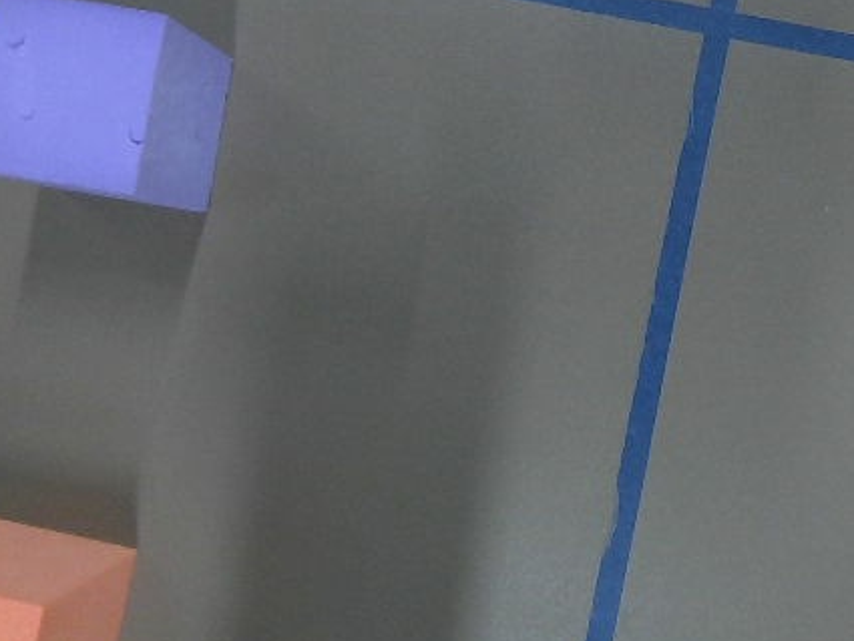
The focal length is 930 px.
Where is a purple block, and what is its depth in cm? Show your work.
Position in the image: (97, 99)
Edge pixels: (79, 189), (112, 7)
Apparent size = sqrt((112 - 79)^2 + (189 - 7)^2) = 185 px
Actual size ≈ 6.0 cm
Distance from the camera = focal length * actual size / apparent size = 930 * 6.0 / 185 = 30.2 cm
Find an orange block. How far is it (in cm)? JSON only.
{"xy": [17, 603], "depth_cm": 28.8}
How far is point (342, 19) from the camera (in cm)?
35.9
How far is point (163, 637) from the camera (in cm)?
35.0
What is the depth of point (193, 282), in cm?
35.6
